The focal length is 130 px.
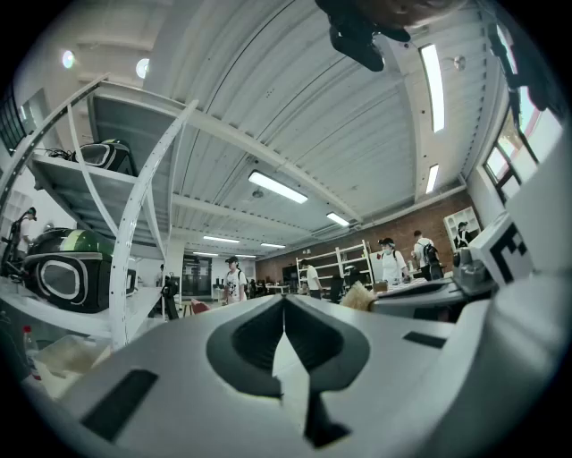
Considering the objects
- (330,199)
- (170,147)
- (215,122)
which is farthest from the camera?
(330,199)

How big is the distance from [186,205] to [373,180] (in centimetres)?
420.5

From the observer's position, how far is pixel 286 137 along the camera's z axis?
1667 mm

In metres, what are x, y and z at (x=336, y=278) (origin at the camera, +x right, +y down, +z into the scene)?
(1.743, 1.630, 4.278)

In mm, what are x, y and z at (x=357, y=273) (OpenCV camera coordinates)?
(2312, 1371, 3938)

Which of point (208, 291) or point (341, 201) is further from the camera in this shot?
point (208, 291)

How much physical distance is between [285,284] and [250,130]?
5578 mm

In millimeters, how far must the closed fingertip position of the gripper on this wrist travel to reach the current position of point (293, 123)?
1997

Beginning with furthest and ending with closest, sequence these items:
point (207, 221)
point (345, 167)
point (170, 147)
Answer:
point (207, 221) → point (345, 167) → point (170, 147)

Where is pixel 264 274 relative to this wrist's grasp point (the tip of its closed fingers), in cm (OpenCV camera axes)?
(-100.2, 210.0, 634.7)

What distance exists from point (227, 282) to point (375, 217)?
5.025m

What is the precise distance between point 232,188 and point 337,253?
3932 millimetres

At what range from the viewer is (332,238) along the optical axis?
214.28 inches

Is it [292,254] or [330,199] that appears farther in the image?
[292,254]

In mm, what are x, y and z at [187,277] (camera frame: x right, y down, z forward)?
(-3958, 1907, 4611)

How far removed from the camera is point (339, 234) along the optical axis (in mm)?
5110

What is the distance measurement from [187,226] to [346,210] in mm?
4958

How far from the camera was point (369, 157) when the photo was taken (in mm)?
2057

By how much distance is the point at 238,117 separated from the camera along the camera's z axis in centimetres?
131.2

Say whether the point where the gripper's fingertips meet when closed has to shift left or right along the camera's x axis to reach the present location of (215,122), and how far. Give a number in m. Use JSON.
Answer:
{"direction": "left", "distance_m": 0.826}

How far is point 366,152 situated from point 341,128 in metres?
0.743

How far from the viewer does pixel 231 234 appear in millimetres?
4945

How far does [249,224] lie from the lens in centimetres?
423.0

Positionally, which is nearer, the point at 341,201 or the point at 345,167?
the point at 345,167

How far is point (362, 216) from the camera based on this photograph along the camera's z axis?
4.553 meters

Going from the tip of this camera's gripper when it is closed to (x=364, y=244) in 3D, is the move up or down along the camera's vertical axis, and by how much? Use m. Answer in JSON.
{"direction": "down", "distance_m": 0.400}

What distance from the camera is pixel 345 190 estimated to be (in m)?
2.973
